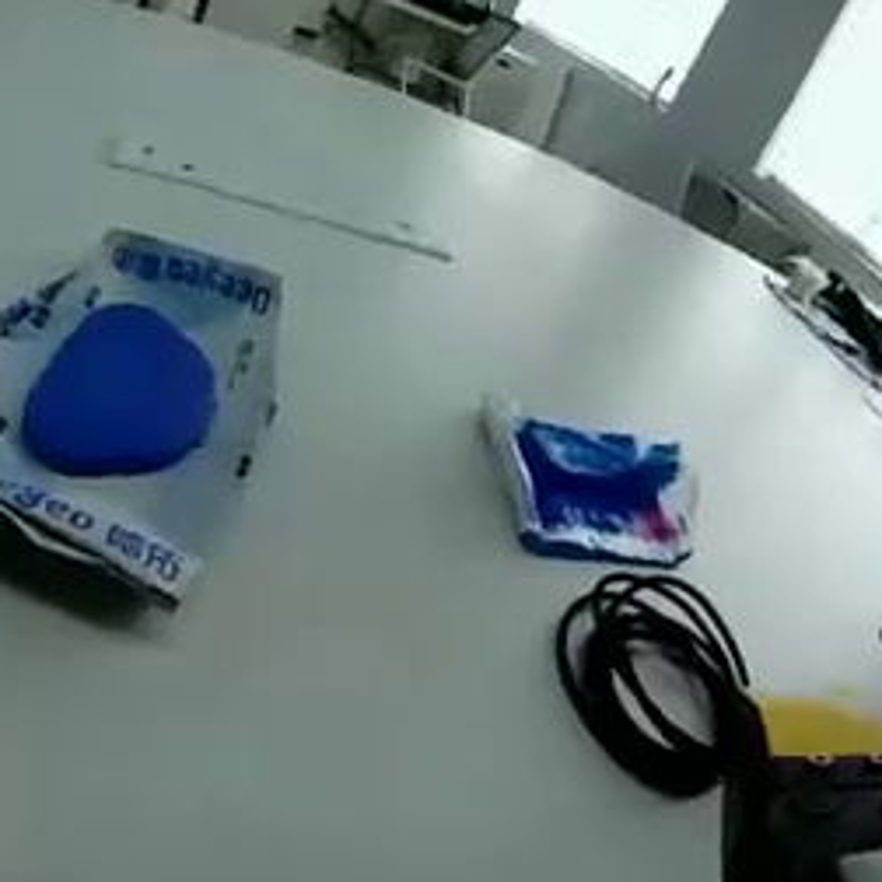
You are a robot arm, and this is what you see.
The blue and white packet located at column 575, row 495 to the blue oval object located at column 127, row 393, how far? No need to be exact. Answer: 9 in.
